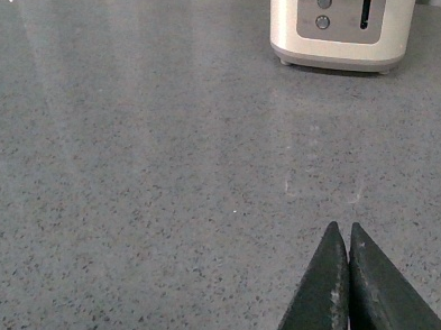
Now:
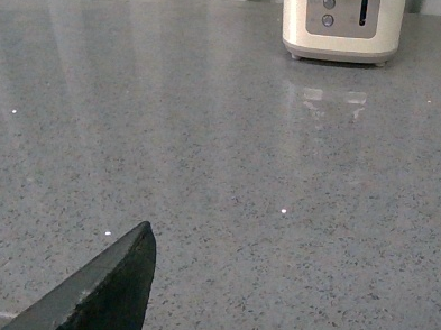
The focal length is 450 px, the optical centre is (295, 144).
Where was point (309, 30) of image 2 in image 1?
[300, 34]
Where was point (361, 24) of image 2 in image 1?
[363, 27]
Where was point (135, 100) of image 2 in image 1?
[90, 121]
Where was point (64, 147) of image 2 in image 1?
out of view
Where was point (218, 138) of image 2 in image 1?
[184, 177]
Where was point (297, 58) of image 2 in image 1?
[287, 64]
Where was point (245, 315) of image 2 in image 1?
out of view
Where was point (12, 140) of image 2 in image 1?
out of view
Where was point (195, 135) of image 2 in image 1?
[157, 172]
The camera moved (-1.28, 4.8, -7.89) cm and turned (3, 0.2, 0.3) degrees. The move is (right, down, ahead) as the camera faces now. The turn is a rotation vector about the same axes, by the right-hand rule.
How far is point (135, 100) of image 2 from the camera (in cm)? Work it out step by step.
In image 1: (90, 121)
Lens distortion: small
Corrected for the turn = (90, 121) rotated by (-3, -0.2, -0.3) degrees = (88, 146)
Disparity in x = 88 - 135 = -47 px
Pixels from centre = 88 - 295 = -207 px
Depth = (focal length * move right - pixels from centre * move ahead) / disparity = (450 * (-1.28) - (-207) * (-7.89)) / (-47) = (-576 - 1633.23) / (-47) = -2209.23 / (-47) = 47.0 cm
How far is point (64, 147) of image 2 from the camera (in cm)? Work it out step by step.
In image 1: out of view, so can't triangulate
Estimated depth: about 39.3 cm
